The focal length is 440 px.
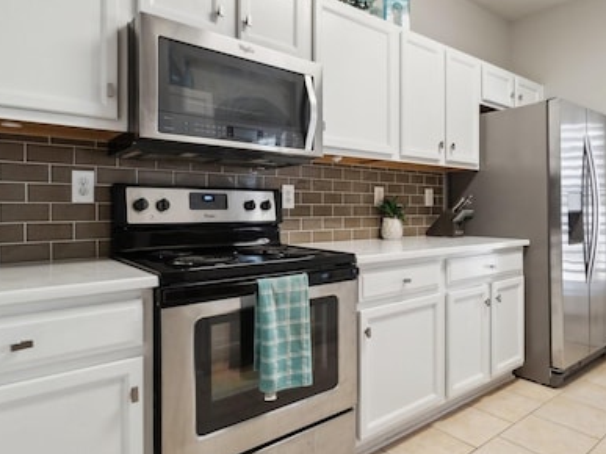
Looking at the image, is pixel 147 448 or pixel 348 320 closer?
pixel 147 448

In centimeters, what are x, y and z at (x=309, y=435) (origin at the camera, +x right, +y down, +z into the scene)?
(3, 77, 165)

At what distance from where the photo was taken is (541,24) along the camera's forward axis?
3433 millimetres

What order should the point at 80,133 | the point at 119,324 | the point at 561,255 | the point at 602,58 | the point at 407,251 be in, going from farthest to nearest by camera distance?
1. the point at 602,58
2. the point at 561,255
3. the point at 407,251
4. the point at 80,133
5. the point at 119,324

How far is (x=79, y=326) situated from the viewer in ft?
3.99

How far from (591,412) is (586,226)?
3.72 feet

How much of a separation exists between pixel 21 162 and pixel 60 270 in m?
0.47

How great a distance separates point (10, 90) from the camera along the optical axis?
1361 millimetres

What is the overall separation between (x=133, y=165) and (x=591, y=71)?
10.9 feet

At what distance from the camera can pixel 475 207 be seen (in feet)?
9.68

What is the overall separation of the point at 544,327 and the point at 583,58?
213 centimetres

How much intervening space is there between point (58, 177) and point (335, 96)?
48.1 inches

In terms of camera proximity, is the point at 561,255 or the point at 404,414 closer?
the point at 404,414

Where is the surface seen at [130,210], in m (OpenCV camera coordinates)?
(-0.67, -0.07, 1.78)

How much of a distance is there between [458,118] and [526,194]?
654 millimetres

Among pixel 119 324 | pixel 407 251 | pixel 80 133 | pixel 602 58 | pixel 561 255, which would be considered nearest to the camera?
pixel 119 324

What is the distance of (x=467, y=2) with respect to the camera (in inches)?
130

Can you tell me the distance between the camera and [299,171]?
2.35 metres

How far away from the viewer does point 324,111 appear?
2055mm

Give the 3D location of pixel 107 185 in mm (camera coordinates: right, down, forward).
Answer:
(-767, -170, 1796)

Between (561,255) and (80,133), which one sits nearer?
(80,133)

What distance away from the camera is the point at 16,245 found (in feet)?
5.37

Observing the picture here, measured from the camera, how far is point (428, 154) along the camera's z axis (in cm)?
253
